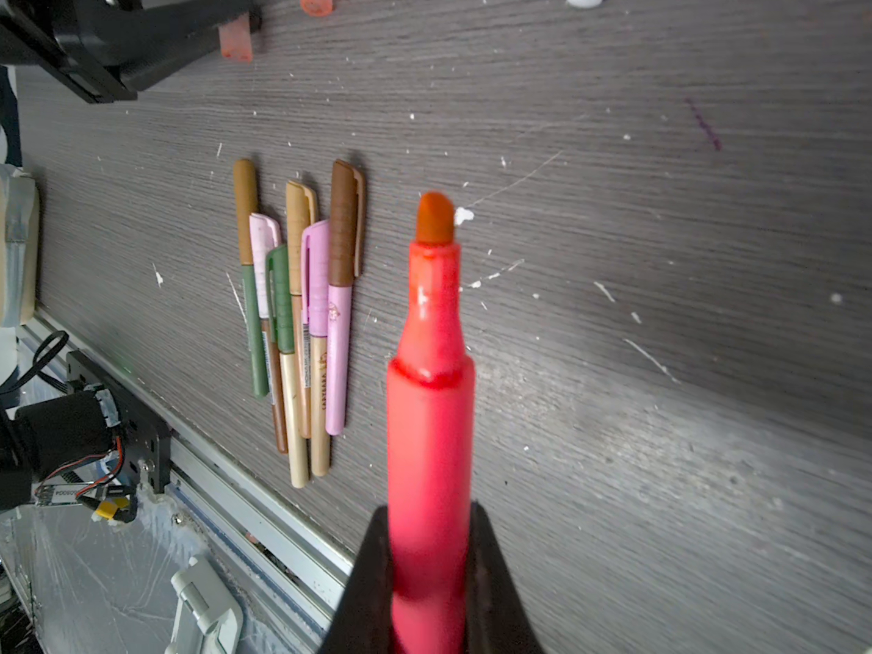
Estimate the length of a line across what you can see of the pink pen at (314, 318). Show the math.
Actual size ≈ 13.6 cm
Opposite edges: (314, 223), (315, 476)
Apparent size = √((315 - 314)² + (476 - 223)²) = 253 px
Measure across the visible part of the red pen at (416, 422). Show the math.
Actual size ≈ 1.4 cm
Opposite edges: (387, 421), (472, 425)
Apparent size = √((472 - 387)² + (425 - 421)²) = 85 px
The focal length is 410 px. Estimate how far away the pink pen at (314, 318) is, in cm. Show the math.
Distance from the camera = focal length · actual size / apparent size = 410 · 13.6 / 253 = 22.0 cm
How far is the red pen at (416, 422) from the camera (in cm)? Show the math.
Distance from the camera = focal length · actual size / apparent size = 410 · 1.4 / 85 = 6.8 cm
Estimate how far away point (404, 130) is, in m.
0.188
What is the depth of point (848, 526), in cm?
12.0
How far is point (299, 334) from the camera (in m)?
0.229
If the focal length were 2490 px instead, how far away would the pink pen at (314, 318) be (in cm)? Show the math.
Distance from the camera = focal length · actual size / apparent size = 2490 · 13.6 / 253 = 133.8 cm
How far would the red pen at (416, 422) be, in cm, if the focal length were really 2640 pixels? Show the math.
Distance from the camera = focal length · actual size / apparent size = 2640 · 1.4 / 85 = 43.5 cm
